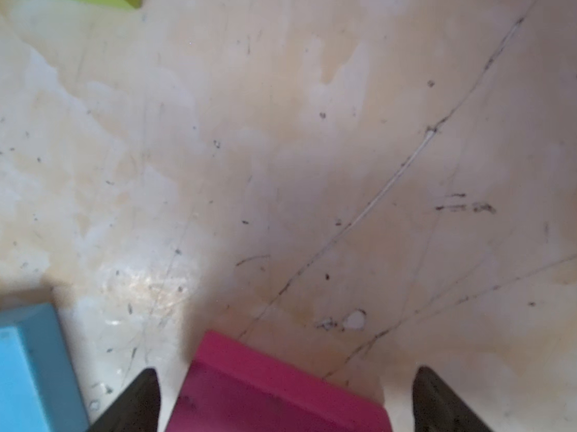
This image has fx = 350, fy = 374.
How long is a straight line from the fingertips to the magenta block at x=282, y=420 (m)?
Looks like 0.006 metres.
